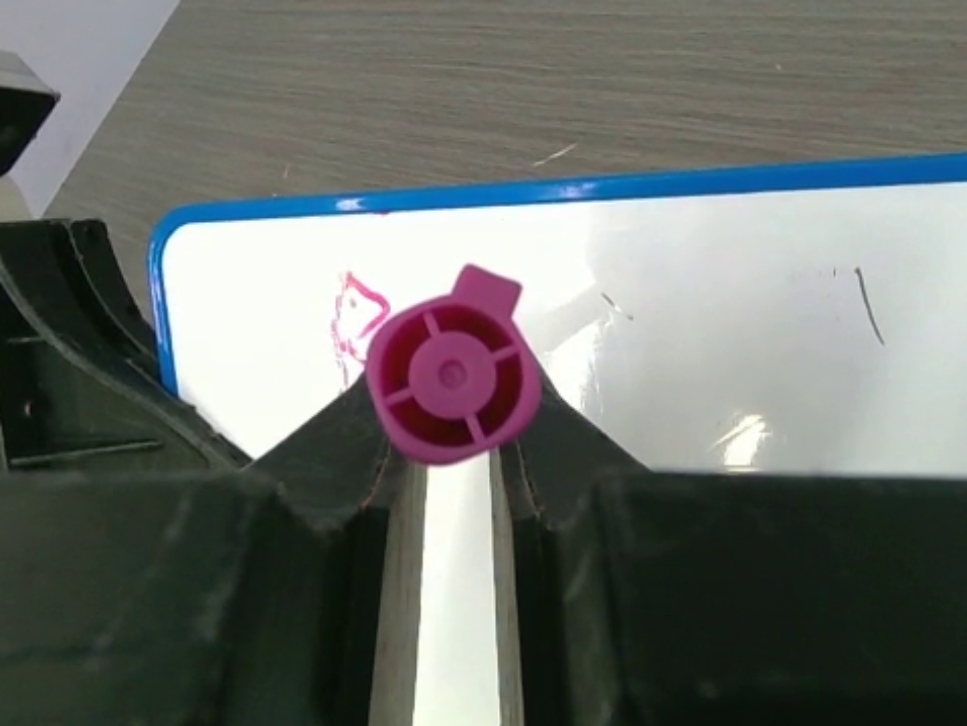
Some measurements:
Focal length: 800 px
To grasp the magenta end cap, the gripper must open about 1.7 centimeters.
